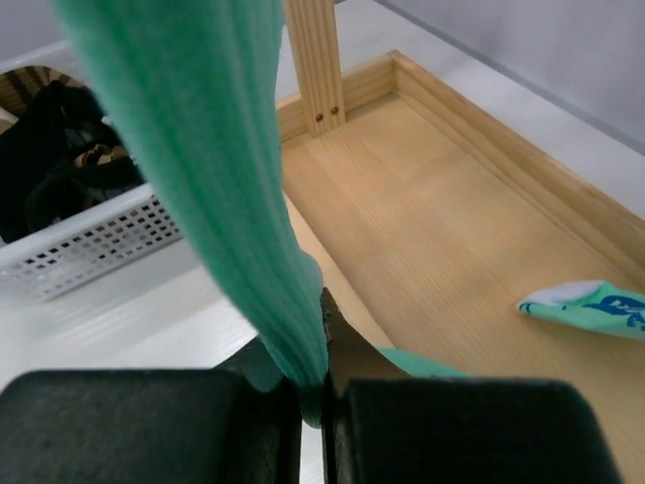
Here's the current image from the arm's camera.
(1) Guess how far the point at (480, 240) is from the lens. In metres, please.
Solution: 0.365 metres, roughly.
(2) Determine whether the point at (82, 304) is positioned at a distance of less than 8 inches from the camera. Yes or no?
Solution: no
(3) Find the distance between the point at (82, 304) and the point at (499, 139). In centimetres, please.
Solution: ~44.2 centimetres
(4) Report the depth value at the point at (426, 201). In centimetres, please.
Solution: Somewhere near 40.0 centimetres.
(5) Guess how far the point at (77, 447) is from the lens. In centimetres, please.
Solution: Around 3.0 centimetres.
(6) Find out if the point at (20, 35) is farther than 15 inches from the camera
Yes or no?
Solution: yes
